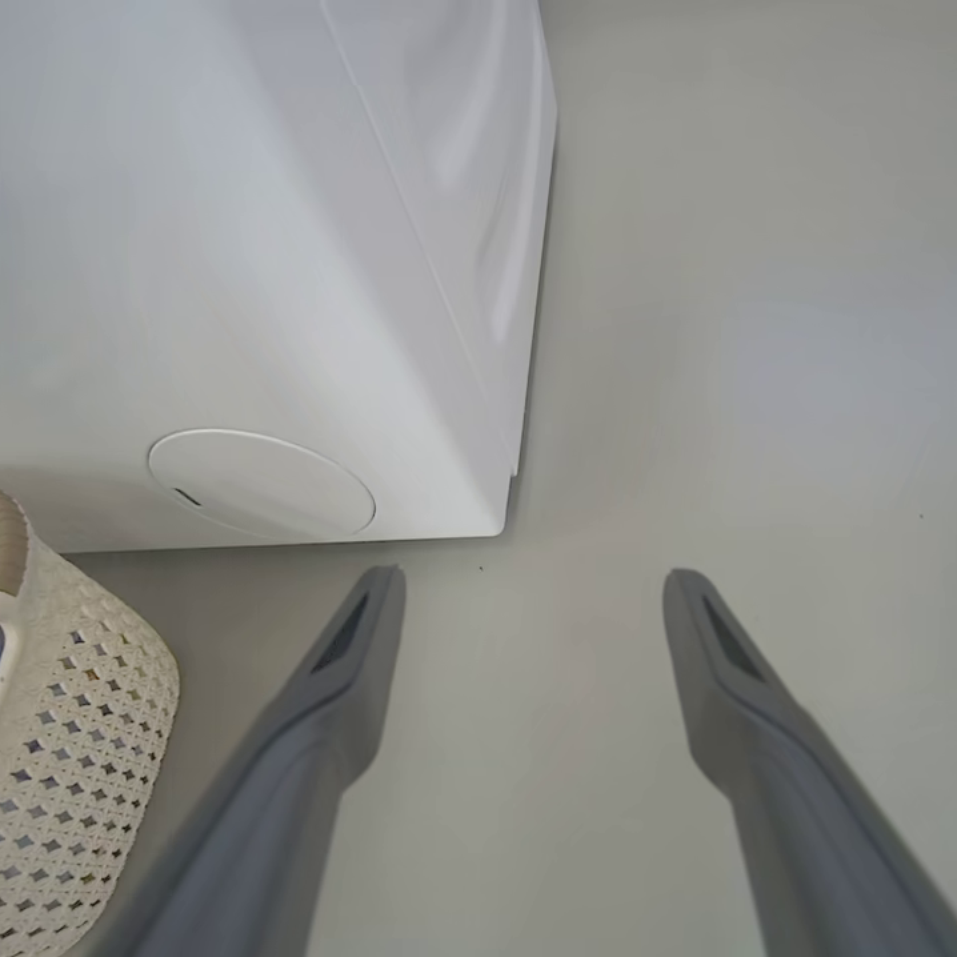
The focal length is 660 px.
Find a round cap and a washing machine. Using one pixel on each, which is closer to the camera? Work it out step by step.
Round cap: pixel (259, 483), depth ≈ 30.9 cm
Washing machine: pixel (128, 267), depth ≈ 19.8 cm
Compare the depths: 19.8 < 30.9
Closer to the camera: washing machine
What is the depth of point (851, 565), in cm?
30.7
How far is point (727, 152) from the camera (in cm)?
49.2
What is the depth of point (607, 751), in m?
0.292
